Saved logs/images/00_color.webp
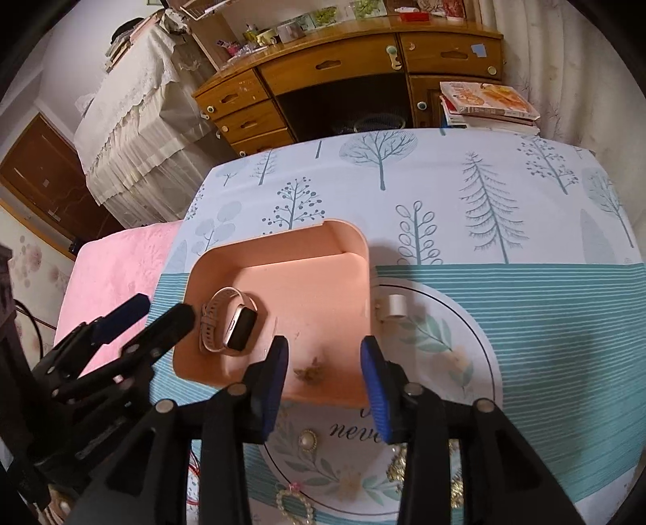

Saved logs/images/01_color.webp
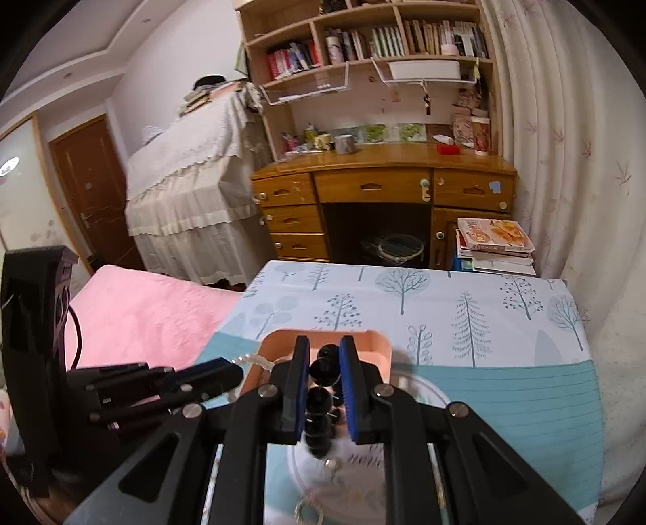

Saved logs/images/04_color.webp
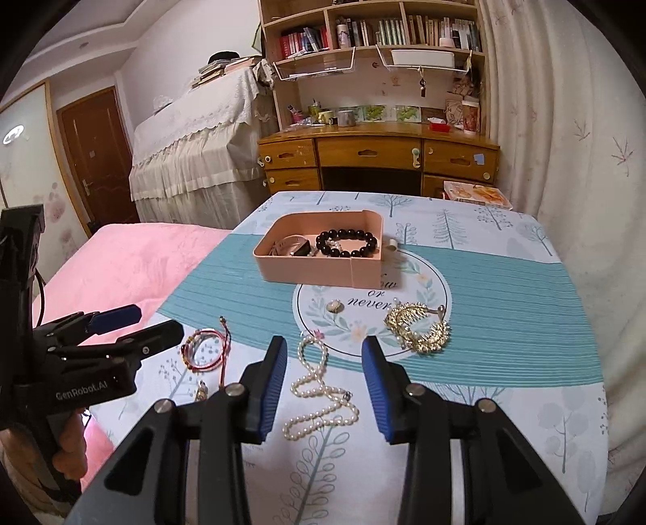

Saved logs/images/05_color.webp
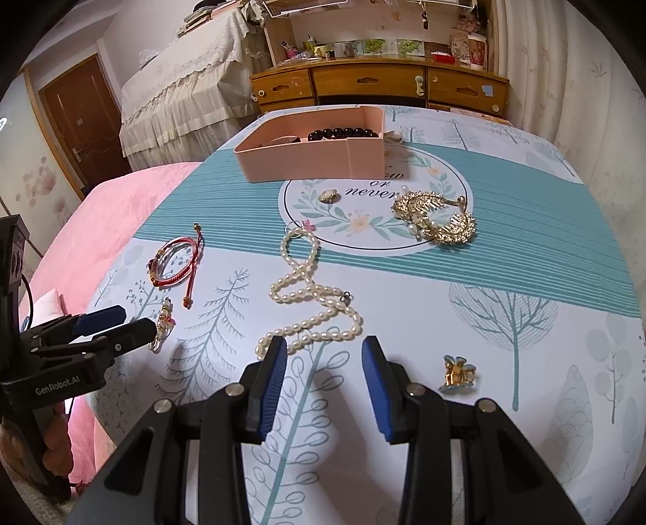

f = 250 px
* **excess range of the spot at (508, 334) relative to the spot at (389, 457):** 2.4 cm
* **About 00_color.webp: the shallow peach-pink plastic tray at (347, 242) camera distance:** 20.1 cm
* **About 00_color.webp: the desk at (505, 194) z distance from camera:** 19.1 cm
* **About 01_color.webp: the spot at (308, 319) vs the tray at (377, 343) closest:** the tray at (377, 343)
